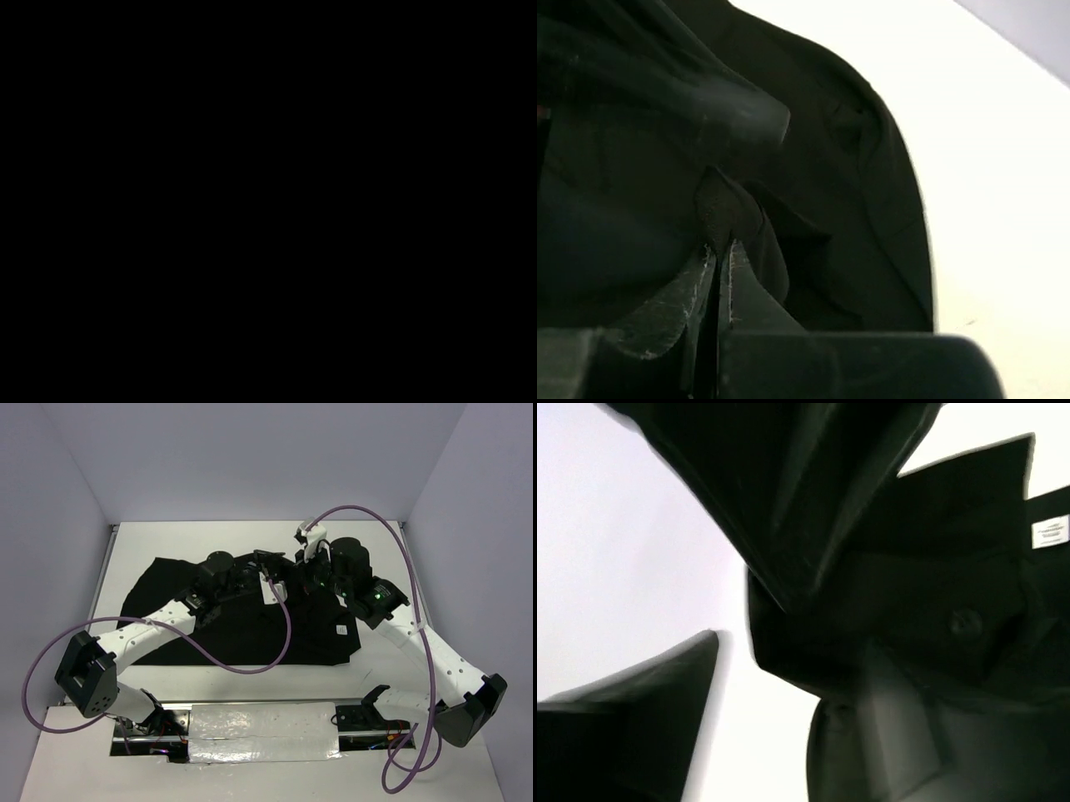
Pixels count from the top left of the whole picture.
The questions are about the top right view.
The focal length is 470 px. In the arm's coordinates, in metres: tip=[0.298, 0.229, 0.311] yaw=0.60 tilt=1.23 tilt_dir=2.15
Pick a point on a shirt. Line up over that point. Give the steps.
Shirt: at (824, 171)
Going straight down, the gripper lands at: (722, 323)
Gap right in the picture ≈ 0.099 m
Gap up in the picture ≈ 0.145 m
Picture right, in the arm's axes = (cos(yaw), sin(yaw)) = (cos(0.60), sin(0.60)) = (0.825, 0.565)
Picture up, in the arm's axes = (-sin(yaw), cos(yaw)) = (-0.565, 0.825)
Move = gap right × picture right + gap up × picture up = 0.099 × (0.825, 0.565) + 0.145 × (-0.565, 0.825) = (0.000, 0.176) m
Goal = tip + move = (0.298, 0.229) + (0.000, 0.176) = (0.298, 0.405) m
Length of the move = √(0.000² + 0.176²) = 0.176 m
Lined up before moving (within 0.02 m)? 0.176 ≥ 0.02, so no
